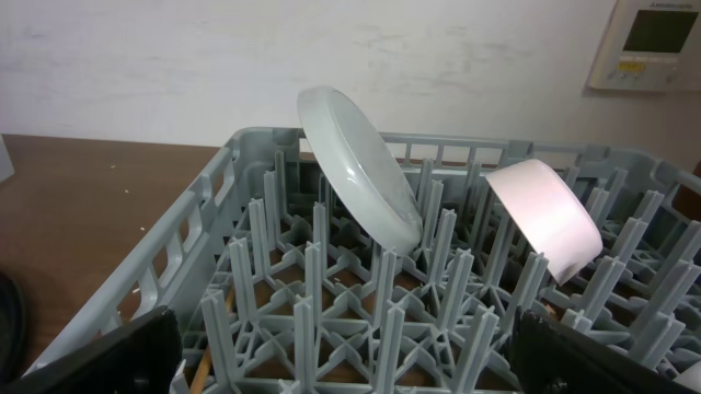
gripper approach distance the white round plate at 358,164 - 17.9 centimetres
